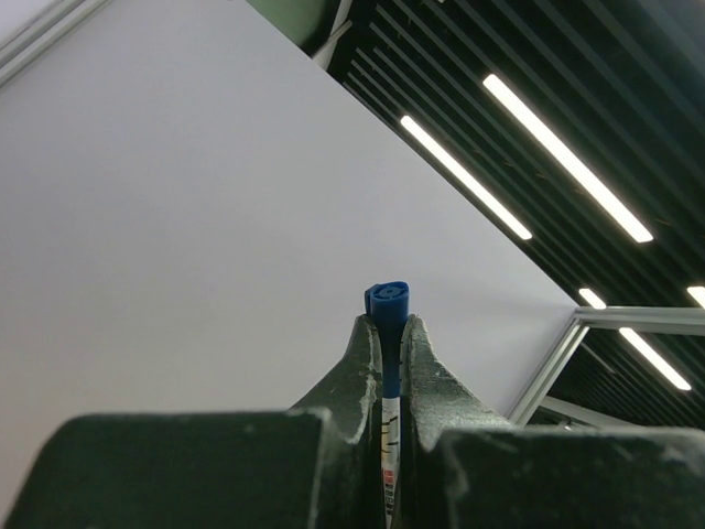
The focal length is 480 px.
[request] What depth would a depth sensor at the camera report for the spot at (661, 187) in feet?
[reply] 6.8
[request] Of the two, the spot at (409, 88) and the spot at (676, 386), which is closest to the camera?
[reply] spot at (409, 88)
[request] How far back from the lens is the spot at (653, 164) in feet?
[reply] 6.4
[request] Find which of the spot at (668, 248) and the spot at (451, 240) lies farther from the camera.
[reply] spot at (668, 248)
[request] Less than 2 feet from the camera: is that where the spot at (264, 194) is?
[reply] Nope
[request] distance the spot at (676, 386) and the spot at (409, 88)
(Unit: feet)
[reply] 9.6
